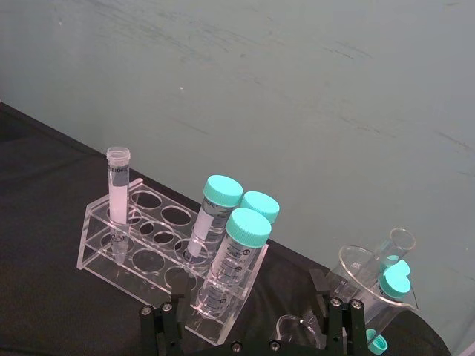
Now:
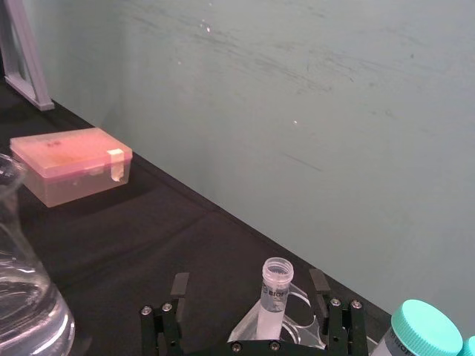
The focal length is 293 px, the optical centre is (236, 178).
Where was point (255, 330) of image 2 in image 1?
[108, 210]
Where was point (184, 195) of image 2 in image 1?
[62, 143]
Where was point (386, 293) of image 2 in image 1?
hidden
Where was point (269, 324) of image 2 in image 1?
[116, 198]
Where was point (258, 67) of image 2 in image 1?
[144, 33]
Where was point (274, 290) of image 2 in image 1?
[115, 167]
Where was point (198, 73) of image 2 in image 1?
[82, 35]
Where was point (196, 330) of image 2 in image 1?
[68, 238]
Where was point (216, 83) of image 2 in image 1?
[102, 47]
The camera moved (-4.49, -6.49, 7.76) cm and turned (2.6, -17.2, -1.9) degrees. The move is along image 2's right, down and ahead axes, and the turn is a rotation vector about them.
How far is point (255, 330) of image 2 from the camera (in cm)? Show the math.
Match in image 1: (108, 210)
Lens distortion: small
Without the rotation = (108, 210) rotated by (-2.6, 17.2, 1.9) degrees = (202, 218)
Parallax in y = 218 - 330 = -112 px
Pixels from centre = 218 - 178 = 40 px
Depth = (focal length * move down - pixels from centre * move ahead) / parallax = (293 * (-6.49) - 40 * 7.76) / (-112) = (-1901.57 - 310.4) / (-112) = -2211.97 / (-112) = 19.7 cm
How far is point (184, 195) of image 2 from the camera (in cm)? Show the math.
Match in image 1: (62, 143)
Lens distortion: small
Without the rotation = (62, 143) rotated by (-2.6, 17.2, 1.9) degrees = (167, 156)
Parallax in y = 156 - 195 = -39 px
Pixels from centre = 156 - 178 = -22 px
Depth = (focal length * move down - pixels from centre * move ahead) / parallax = (293 * (-6.49) - (-22) * 7.76) / (-39) = (-1901.57 - (-170.72)) / (-39) = -1730.85 / (-39) = 44.4 cm
